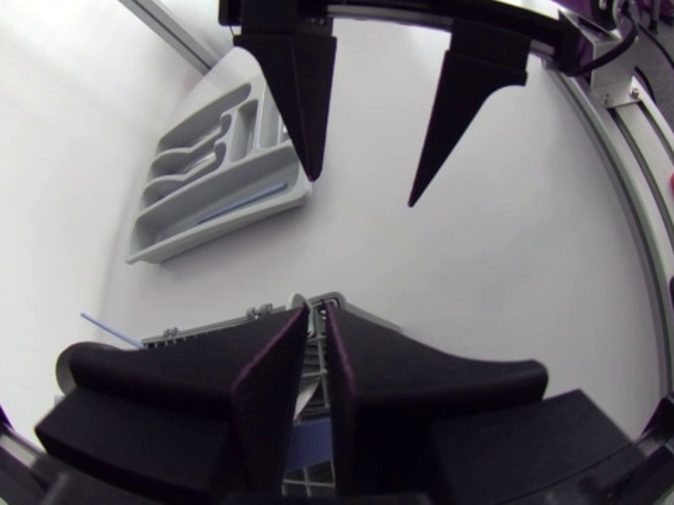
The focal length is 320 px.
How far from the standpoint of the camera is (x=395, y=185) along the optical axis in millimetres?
319

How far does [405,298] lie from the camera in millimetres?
277

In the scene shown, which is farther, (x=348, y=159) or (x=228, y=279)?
(x=228, y=279)

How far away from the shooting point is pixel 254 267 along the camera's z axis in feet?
1.236

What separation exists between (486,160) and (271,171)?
0.265m

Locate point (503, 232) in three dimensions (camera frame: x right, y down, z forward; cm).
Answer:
(14.5, -1.6, 25.0)

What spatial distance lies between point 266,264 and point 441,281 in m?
0.203

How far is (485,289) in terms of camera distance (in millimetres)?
243

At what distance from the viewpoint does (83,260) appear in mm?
563

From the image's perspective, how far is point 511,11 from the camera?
80 mm

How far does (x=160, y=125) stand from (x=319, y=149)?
3.026 feet

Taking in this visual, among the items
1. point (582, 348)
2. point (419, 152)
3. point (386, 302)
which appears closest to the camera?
point (582, 348)

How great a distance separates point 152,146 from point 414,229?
0.843 meters

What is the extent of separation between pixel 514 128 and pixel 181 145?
0.597 m

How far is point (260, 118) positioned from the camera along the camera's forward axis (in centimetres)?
41.2

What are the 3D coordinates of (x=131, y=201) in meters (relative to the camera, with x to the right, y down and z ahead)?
(-0.518, -0.121, 0.675)

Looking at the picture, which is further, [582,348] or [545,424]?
[582,348]

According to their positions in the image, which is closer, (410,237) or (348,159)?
(410,237)

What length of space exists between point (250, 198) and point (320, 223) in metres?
0.125

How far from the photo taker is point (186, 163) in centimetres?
53.9

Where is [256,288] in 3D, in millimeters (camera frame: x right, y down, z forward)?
(-94, 43, 364)

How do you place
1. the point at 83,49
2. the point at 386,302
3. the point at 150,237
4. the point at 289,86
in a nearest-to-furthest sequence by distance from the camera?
the point at 289,86 < the point at 386,302 < the point at 150,237 < the point at 83,49

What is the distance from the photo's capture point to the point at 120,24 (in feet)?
2.136
